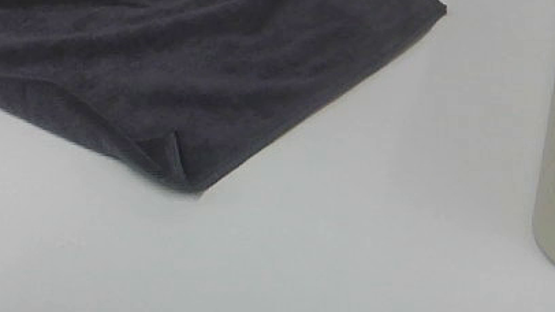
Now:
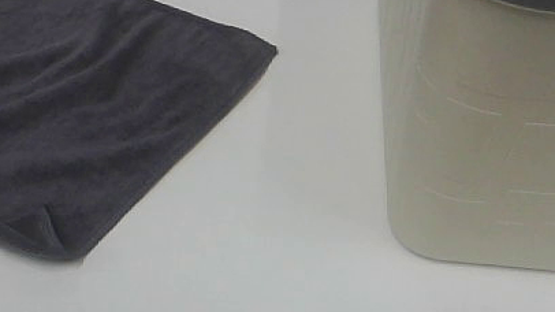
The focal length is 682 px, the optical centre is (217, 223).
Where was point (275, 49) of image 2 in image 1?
[444, 9]
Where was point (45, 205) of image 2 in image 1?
[175, 131]
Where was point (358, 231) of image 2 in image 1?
[494, 225]
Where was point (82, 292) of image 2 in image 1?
[196, 226]
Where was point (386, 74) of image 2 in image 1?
out of view
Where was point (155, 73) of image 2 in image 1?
[310, 13]
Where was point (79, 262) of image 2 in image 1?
[199, 195]
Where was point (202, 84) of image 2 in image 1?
[358, 33]
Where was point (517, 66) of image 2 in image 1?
out of view
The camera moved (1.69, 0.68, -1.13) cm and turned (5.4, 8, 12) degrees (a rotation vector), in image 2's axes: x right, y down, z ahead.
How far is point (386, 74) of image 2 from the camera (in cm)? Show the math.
Match in image 1: out of view, so can't triangulate
Estimated depth: about 51.3 cm
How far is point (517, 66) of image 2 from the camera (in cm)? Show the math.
Match in image 1: out of view, so can't triangulate
Estimated depth: about 30.4 cm
